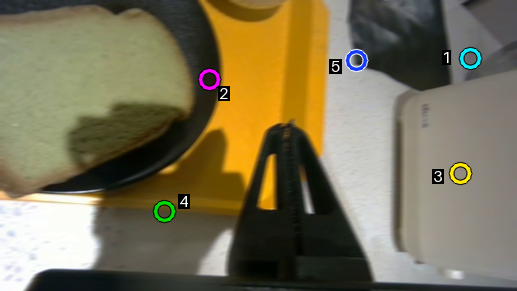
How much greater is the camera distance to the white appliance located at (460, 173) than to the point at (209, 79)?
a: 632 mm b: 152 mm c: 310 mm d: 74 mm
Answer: d: 74 mm
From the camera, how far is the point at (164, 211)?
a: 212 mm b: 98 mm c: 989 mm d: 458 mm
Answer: a: 212 mm
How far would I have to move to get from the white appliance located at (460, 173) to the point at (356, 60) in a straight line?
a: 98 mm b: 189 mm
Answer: b: 189 mm
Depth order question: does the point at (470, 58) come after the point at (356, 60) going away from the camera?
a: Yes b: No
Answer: a: Yes
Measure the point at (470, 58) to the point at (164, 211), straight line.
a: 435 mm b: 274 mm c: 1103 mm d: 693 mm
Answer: d: 693 mm
